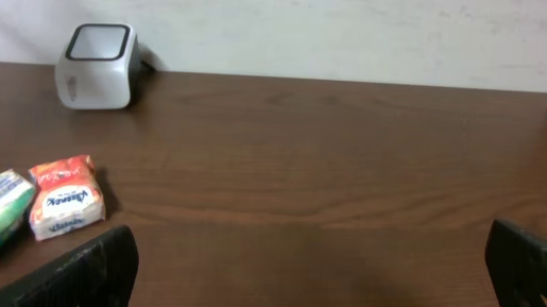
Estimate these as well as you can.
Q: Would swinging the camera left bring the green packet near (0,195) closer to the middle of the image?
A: yes
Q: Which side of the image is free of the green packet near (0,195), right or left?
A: right
